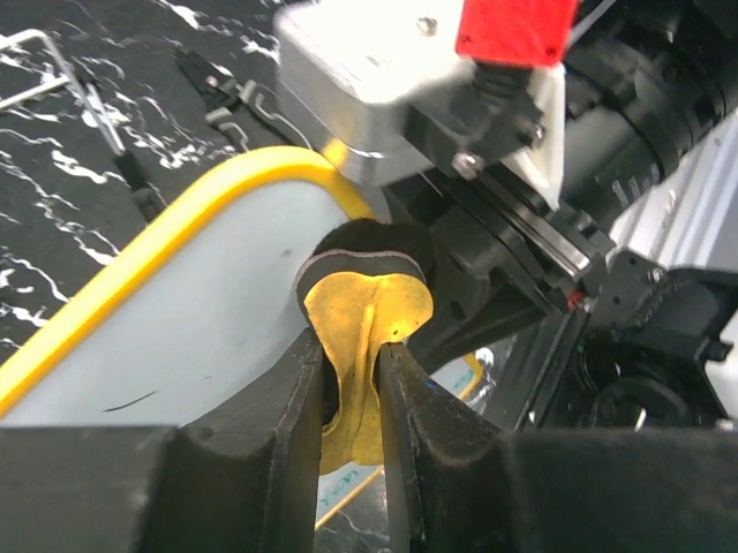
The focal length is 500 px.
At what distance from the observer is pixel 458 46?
0.086 m

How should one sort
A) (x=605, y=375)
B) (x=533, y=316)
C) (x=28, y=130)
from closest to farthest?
1. (x=533, y=316)
2. (x=605, y=375)
3. (x=28, y=130)

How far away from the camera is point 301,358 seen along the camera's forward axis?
115 millimetres

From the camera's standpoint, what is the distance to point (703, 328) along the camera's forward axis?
0.291 metres

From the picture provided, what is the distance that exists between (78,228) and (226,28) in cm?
22.9

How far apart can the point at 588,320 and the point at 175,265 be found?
1.306 ft

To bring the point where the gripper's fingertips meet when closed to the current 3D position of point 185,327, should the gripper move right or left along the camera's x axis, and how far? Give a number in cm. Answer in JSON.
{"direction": "left", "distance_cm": 4.0}

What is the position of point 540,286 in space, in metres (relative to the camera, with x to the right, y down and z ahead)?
(0.057, 0.003, 0.168)

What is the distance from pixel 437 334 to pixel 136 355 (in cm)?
11.0

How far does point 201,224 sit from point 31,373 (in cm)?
4.8

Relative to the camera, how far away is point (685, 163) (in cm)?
48.0

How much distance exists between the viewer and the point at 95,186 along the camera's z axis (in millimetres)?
421

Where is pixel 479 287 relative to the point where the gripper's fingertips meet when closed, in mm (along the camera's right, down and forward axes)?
(39, -16, 3)

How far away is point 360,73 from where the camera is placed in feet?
0.308

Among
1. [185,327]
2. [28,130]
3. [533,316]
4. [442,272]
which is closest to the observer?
[185,327]

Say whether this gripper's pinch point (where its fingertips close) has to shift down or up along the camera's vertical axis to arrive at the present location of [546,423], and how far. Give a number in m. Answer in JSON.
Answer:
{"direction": "down", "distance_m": 0.102}

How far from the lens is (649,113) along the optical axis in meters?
0.155

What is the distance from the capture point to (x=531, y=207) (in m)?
0.142

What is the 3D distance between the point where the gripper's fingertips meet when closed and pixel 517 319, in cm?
9.3

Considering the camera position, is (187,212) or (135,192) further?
(135,192)

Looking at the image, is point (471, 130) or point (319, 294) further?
point (319, 294)

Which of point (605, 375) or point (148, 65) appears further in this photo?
point (148, 65)

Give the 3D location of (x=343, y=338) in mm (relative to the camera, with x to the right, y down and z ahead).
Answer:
(-7, 16, 127)

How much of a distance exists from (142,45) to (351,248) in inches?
16.95

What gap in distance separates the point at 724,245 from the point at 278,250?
1.604ft

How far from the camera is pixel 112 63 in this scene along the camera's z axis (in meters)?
0.447

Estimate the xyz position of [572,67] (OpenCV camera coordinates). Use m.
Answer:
(0.066, -0.068, 0.162)
